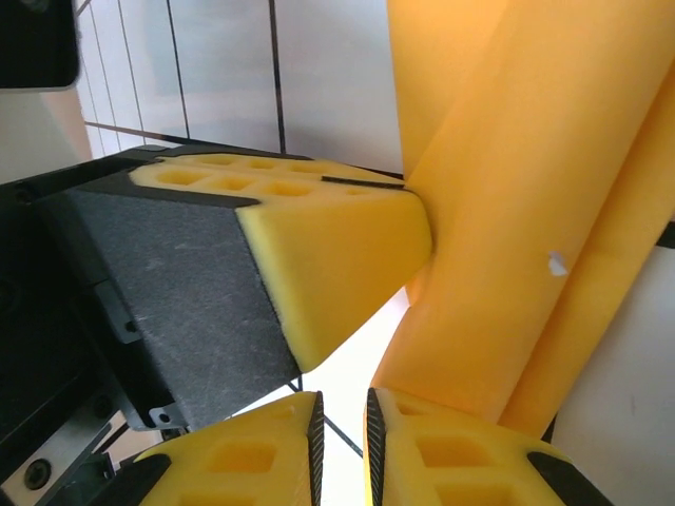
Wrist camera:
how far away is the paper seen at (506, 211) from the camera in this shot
Approximately 6.9 centimetres.
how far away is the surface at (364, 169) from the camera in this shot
Approximately 11.1 centimetres.
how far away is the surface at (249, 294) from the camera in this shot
Approximately 7.5 centimetres.
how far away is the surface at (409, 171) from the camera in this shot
Approximately 9.7 centimetres.
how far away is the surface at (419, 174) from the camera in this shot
Approximately 9.0 centimetres.
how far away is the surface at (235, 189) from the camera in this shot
Approximately 8.7 centimetres.
